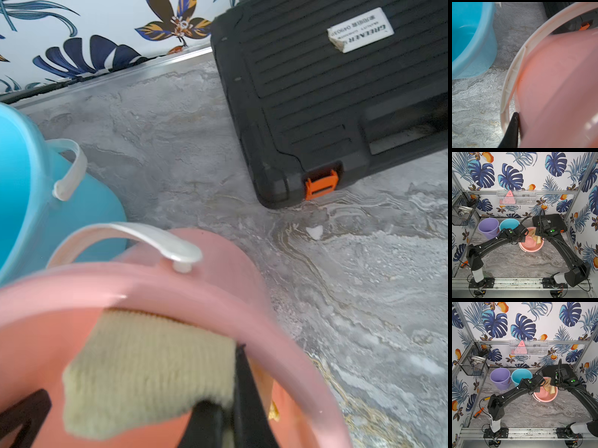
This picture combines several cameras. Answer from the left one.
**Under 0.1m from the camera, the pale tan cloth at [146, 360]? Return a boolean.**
true

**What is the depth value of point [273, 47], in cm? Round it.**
32

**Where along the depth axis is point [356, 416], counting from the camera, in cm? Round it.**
28

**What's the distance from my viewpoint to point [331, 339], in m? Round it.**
0.30

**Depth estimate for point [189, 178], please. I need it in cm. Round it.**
40

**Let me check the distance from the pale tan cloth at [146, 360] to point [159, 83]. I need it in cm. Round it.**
48

